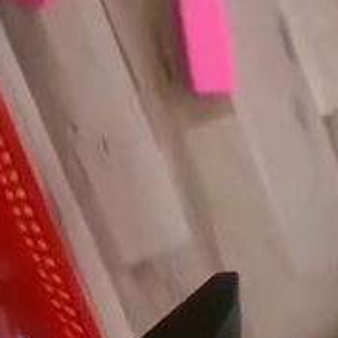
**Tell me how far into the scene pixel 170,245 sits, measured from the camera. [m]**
0.305 metres

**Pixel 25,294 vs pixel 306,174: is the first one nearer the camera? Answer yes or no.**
Yes

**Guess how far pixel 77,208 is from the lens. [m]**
0.293 metres

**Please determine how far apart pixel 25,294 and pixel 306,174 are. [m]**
0.151 metres

